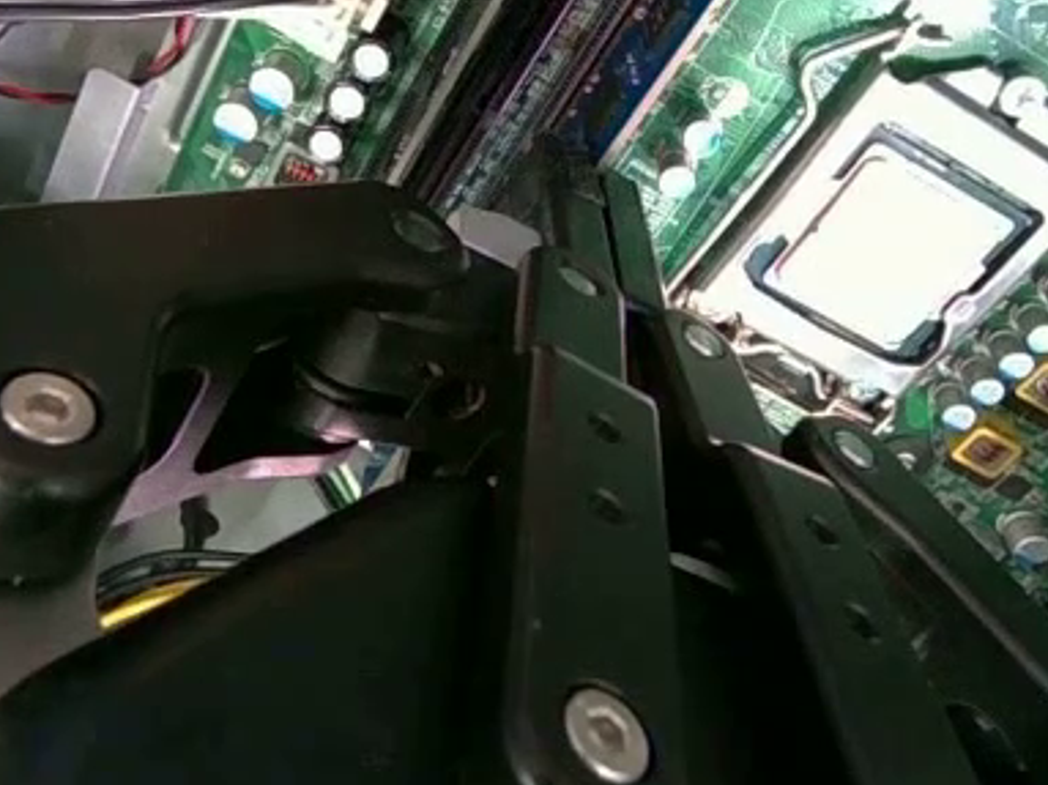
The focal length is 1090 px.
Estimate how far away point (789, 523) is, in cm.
9.5
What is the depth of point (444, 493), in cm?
9.1
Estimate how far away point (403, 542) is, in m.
0.08
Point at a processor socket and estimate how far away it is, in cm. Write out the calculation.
Pixel: (882, 236)
Endpoints: (790, 352), (997, 108)
Size in the image = √((997 − 790)² + (352 − 108)²) = 320 px
Real size ≈ 5.6 cm
Depth = focal length × real size ÷ size in the image = 1090 × 5.6 ÷ 320 = 19.1 cm
